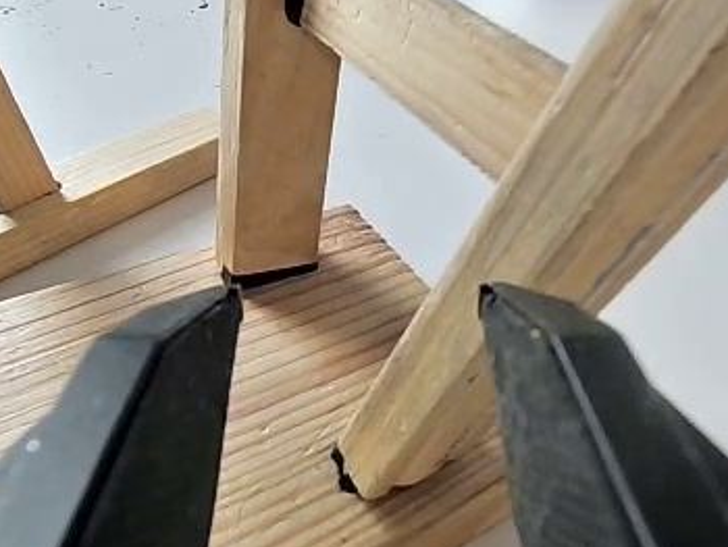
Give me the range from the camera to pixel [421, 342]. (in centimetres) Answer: 14
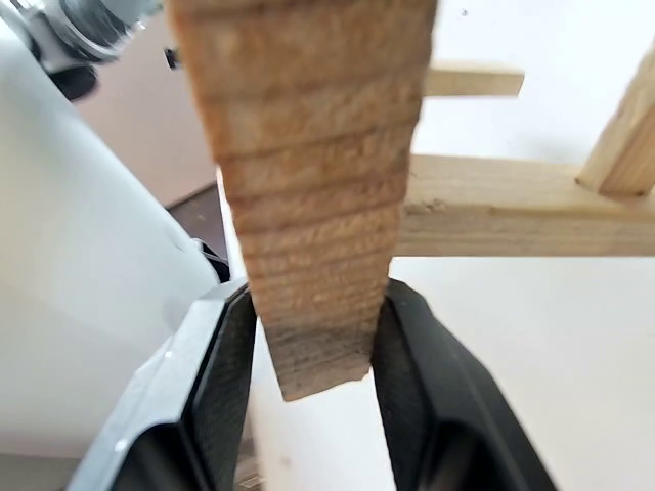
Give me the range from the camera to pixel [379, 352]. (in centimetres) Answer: 8
